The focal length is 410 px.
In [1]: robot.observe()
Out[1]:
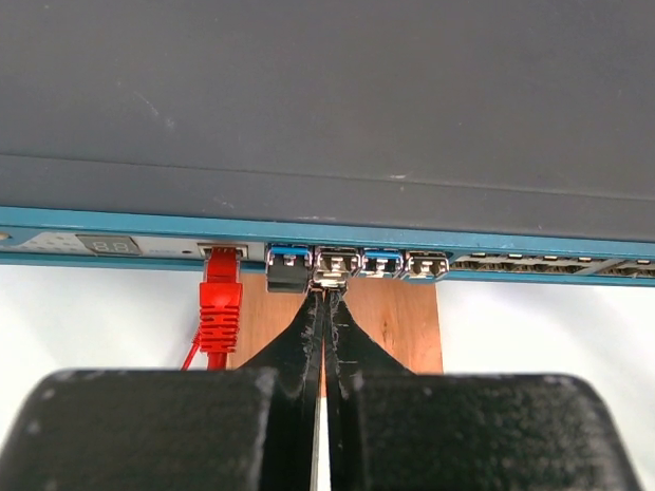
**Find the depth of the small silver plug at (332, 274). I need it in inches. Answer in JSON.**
{"result_in": 5.3}

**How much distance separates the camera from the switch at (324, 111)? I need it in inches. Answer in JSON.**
{"result_in": 5.3}

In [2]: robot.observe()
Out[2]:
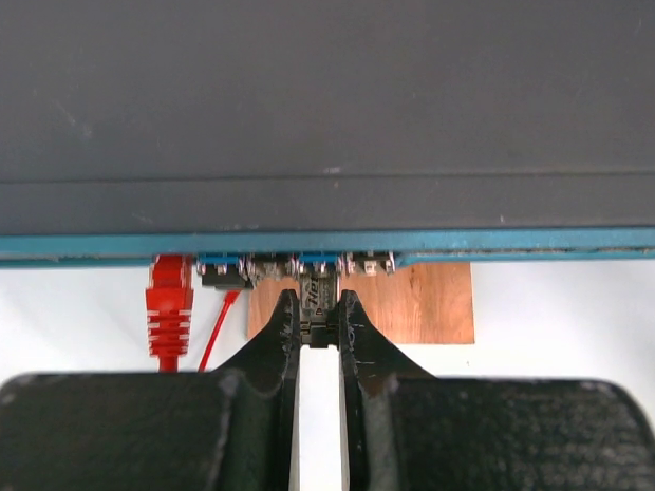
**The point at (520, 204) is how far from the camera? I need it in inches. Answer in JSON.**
{"result_in": 4.6}

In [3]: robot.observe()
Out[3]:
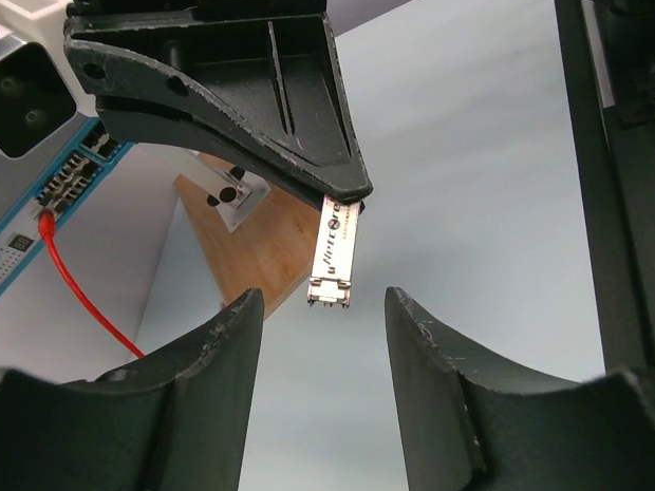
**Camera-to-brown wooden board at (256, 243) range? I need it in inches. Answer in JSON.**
{"result_in": 24.9}

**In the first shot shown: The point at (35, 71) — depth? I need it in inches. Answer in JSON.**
{"result_in": 4.9}

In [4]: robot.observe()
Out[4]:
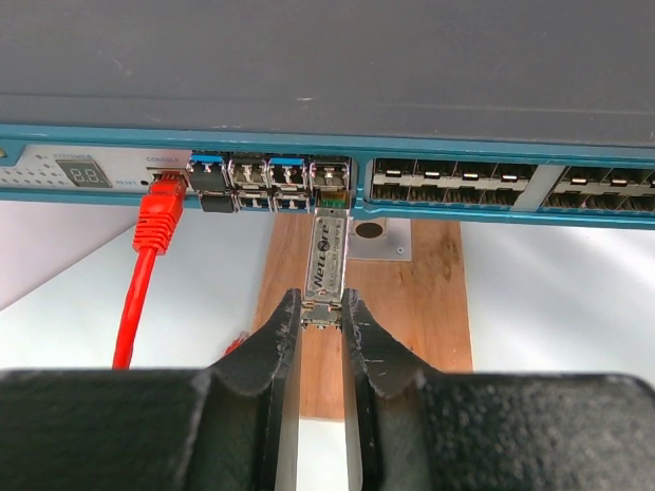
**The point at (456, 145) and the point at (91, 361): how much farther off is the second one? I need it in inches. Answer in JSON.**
{"result_in": 11.1}

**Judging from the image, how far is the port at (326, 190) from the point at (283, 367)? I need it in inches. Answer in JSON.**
{"result_in": 3.4}

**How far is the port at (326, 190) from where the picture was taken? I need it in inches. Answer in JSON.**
{"result_in": 6.1}

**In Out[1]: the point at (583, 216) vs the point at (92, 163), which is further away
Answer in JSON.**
{"result": "point at (583, 216)"}

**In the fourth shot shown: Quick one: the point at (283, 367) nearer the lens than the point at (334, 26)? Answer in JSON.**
{"result": true}

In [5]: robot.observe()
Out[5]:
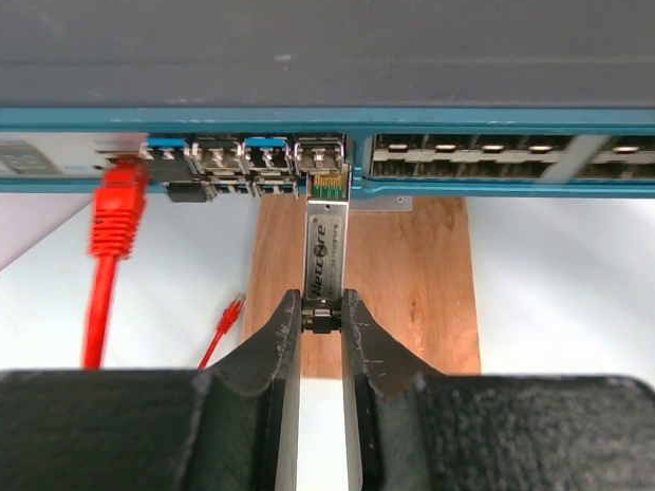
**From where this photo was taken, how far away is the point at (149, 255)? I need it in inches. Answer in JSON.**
{"result_in": 17.3}

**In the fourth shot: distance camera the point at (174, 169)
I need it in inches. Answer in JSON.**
{"result_in": 6.4}

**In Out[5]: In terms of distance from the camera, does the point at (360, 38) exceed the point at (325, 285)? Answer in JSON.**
{"result": false}

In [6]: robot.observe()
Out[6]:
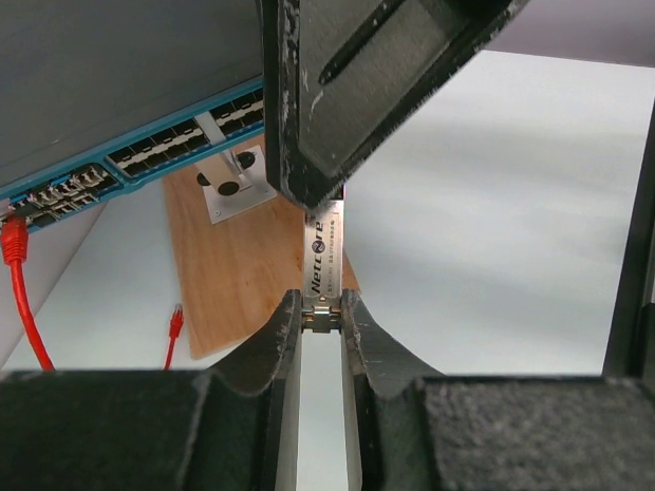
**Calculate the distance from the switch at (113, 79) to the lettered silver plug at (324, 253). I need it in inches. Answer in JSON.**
{"result_in": 8.5}

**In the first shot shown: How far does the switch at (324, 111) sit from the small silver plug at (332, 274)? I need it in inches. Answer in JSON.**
{"result_in": 2.1}

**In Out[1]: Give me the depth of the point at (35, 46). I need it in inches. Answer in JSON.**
{"result_in": 5.0}

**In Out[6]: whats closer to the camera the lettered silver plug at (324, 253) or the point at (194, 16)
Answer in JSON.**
{"result": "lettered silver plug at (324, 253)"}

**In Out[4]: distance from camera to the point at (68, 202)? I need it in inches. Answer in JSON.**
{"result_in": 7.1}

